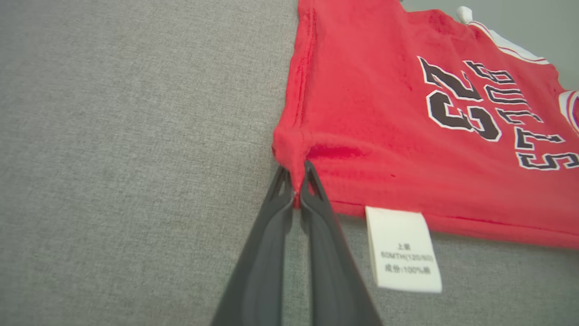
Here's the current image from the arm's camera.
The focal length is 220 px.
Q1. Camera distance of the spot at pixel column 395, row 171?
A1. 157 mm

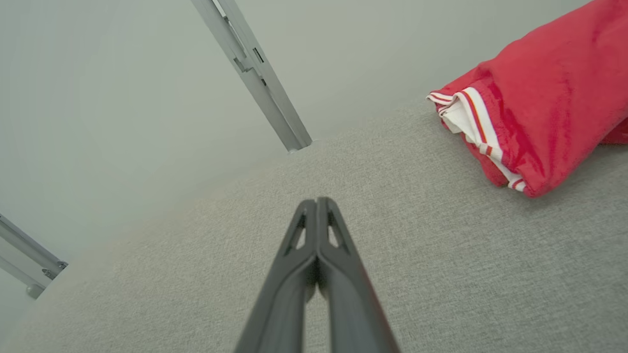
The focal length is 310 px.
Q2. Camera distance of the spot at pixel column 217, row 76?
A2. 745 mm

